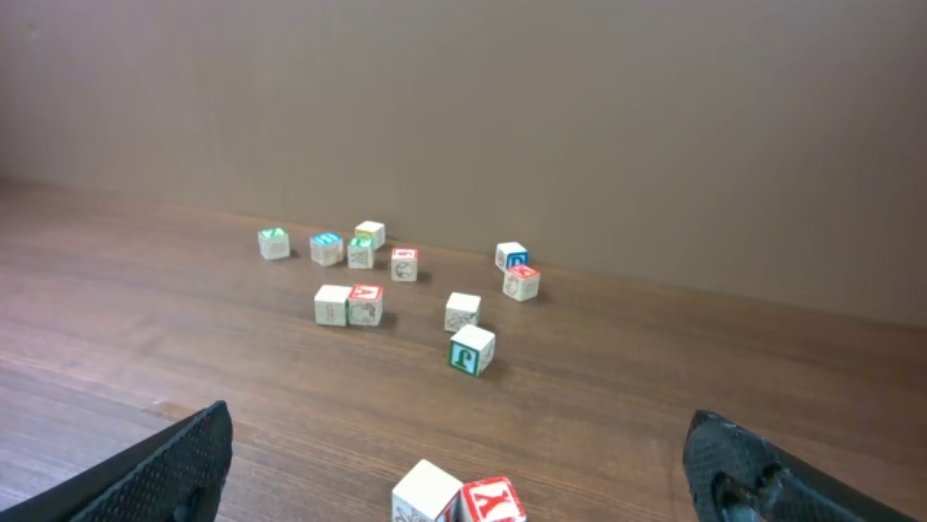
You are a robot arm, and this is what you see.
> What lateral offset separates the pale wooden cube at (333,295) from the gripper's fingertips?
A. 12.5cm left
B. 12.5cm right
A. 12.5cm left
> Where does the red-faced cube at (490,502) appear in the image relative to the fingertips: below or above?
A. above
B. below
B. below
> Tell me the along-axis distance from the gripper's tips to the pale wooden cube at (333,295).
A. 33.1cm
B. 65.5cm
A. 33.1cm
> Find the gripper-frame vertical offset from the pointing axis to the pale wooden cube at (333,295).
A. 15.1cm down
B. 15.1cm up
A. 15.1cm down
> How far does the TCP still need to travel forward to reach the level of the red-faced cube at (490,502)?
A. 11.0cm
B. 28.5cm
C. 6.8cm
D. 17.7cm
A. 11.0cm
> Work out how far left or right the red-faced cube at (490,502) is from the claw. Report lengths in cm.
1.7cm right
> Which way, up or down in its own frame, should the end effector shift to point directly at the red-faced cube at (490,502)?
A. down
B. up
A. down
